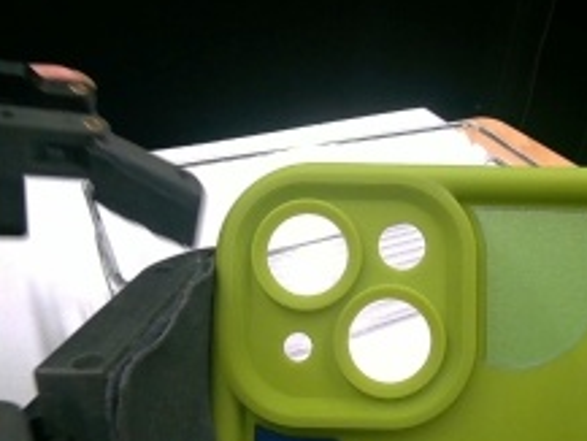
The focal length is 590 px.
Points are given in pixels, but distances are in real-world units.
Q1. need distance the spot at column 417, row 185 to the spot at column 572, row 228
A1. 2.6 cm.

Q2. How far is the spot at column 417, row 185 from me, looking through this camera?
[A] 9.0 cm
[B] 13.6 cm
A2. A

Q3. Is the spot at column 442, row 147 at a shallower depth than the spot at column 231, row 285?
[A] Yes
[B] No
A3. B

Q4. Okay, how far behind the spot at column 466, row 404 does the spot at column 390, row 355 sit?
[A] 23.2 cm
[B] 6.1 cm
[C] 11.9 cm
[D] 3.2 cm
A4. A

